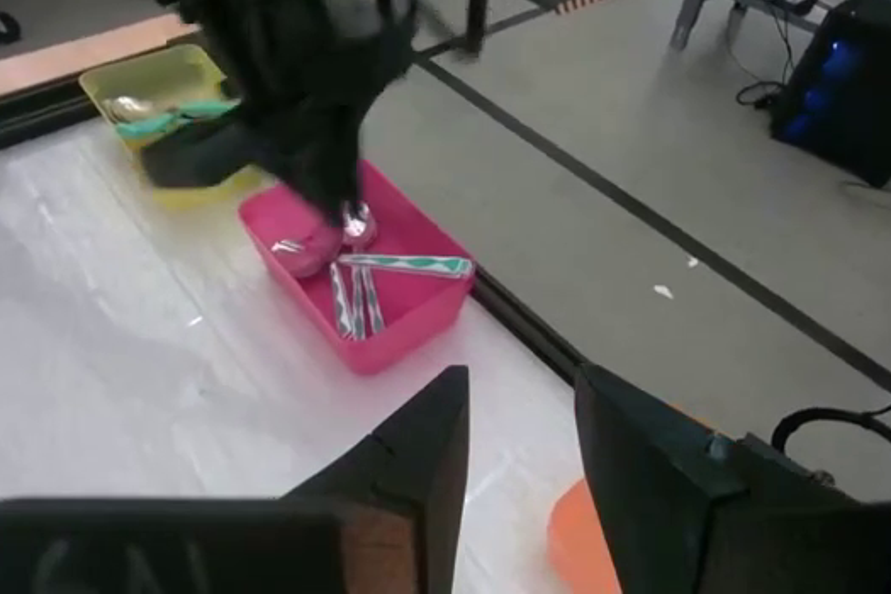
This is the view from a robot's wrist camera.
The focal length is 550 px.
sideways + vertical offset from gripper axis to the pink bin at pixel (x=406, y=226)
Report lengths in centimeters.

6.8 cm to the left; 6.6 cm down

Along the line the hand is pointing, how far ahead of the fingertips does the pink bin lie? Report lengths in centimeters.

about 40.2 cm

